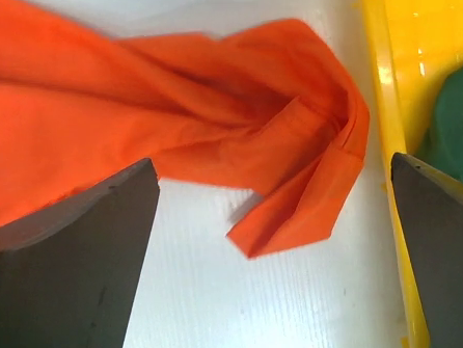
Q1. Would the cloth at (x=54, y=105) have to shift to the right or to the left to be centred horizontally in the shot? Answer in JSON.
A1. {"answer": "right"}

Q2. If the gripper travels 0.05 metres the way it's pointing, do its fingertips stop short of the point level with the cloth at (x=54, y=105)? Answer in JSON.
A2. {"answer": true}

